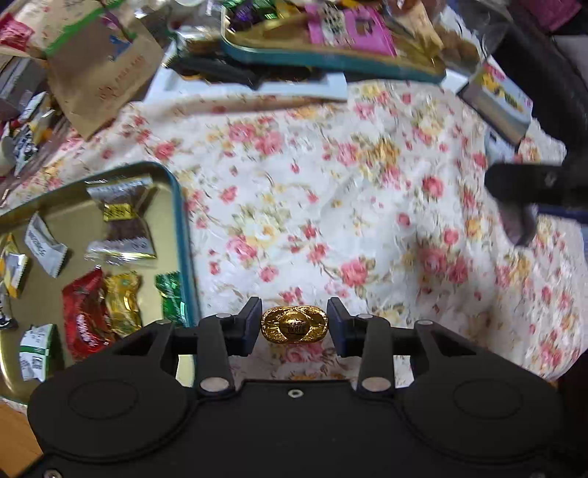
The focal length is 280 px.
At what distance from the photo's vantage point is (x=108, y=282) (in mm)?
190

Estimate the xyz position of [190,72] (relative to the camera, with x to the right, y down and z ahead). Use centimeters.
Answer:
(-12.6, -19.8, 26.4)

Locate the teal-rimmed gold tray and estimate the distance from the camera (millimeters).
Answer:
[182,228], 194 millimeters

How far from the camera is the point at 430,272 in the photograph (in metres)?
0.222

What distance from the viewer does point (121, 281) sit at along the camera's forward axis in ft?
0.629

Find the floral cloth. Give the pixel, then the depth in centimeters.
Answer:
[331, 206], 23.6 centimeters

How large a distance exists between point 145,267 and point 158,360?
0.166m

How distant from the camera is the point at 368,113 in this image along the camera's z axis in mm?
266

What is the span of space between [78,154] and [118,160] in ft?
0.168

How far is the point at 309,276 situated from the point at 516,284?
23.0 cm

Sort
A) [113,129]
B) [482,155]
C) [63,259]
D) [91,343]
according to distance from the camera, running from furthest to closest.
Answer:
[482,155]
[113,129]
[63,259]
[91,343]

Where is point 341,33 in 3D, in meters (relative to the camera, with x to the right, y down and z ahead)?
(0.050, -0.231, 0.241)

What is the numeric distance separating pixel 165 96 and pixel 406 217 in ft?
0.896

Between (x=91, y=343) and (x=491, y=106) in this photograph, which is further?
(x=491, y=106)

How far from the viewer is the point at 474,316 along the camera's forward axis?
212 millimetres

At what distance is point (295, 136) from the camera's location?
249 mm

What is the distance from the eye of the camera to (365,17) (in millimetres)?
238

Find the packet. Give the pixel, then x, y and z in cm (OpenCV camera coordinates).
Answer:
(125, 229), at (-14.0, -0.8, 19.3)

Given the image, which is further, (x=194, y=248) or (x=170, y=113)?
(x=170, y=113)

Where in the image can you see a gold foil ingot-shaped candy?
(294, 324)

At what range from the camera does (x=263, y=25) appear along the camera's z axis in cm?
21.9
